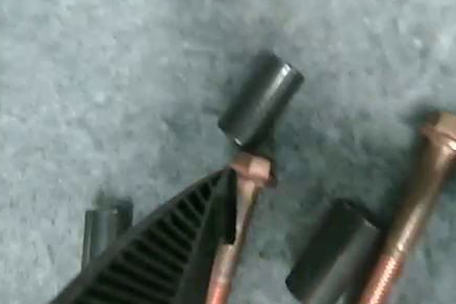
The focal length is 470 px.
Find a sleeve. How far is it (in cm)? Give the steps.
Location: (332, 268)
Endpoints: (308, 238), (359, 270)
Size in pixels = √((359 - 308)² + (270 - 238)²) = 60 px
True size ≈ 1.9 cm
Distance from the camera = focal length · true size / size in pixels = 470 · 1.9 / 60 = 14.9 cm
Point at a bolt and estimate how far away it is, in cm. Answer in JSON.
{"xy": [414, 211], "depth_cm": 14.5}
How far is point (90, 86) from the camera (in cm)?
21.5
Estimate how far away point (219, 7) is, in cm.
19.7
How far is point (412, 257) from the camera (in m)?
0.15
